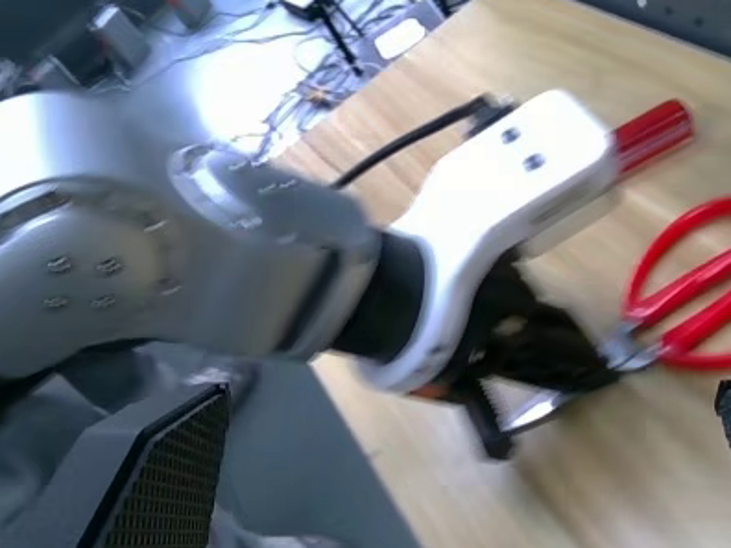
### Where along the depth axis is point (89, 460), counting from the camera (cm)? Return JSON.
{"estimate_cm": 7.4}

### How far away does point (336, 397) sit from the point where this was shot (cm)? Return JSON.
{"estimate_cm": 39.3}

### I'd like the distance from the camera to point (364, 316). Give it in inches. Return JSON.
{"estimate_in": 10.0}

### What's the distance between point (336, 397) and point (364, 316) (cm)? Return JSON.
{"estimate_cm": 15.0}

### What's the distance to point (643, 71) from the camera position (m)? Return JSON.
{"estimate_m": 0.424}

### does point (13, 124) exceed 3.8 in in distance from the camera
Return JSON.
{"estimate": true}

